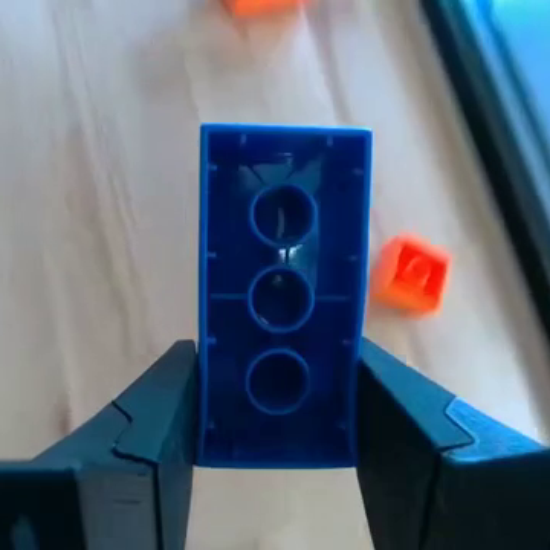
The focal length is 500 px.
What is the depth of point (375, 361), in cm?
9.1
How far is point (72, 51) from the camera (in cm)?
26.3
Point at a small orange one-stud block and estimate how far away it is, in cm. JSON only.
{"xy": [410, 275], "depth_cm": 26.1}
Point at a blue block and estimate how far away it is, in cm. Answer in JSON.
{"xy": [283, 173], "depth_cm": 9.3}
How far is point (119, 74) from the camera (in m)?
0.268
